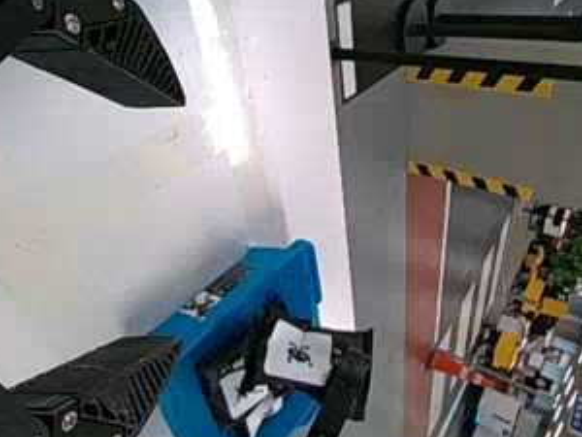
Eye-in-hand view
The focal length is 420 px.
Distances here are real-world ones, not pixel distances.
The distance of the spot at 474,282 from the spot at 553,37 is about 14.1 ft.
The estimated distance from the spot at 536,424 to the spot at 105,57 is 34.0 ft.
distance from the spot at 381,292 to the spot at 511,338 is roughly 19.7 ft
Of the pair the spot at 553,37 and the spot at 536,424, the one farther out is the spot at 536,424.
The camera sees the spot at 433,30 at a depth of 7.3 ft.
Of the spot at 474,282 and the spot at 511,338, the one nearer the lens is the spot at 474,282.
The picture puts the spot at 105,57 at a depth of 0.5 ft.
